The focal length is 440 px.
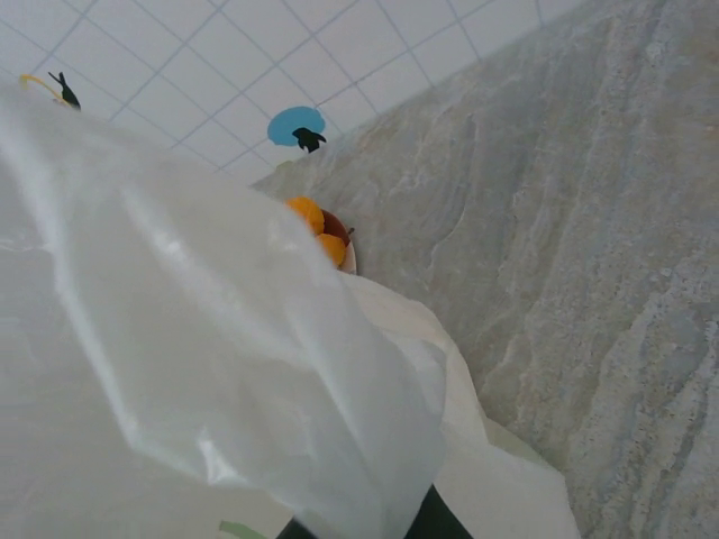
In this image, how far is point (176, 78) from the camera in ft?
1.74

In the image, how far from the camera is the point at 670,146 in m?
0.30

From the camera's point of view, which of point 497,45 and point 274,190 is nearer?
point 497,45

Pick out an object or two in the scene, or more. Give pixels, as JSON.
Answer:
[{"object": "film", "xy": [202, 371]}]

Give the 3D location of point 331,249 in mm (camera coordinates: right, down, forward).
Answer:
(-32, -21, 446)

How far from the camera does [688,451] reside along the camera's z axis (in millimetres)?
236

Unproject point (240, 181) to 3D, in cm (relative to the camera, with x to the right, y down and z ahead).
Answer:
(-19.6, -14.2, 70.0)

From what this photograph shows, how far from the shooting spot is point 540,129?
37.9 cm

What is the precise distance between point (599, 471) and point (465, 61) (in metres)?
0.42

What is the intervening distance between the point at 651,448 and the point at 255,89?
529mm

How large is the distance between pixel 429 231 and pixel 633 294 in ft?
0.58

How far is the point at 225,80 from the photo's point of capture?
0.53 meters

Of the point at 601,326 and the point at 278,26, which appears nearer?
the point at 601,326

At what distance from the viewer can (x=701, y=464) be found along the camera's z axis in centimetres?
23.1

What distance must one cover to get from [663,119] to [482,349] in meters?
0.21

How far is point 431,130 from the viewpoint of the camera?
46.4 cm

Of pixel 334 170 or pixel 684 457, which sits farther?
pixel 334 170

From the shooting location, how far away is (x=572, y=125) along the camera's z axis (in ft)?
1.18
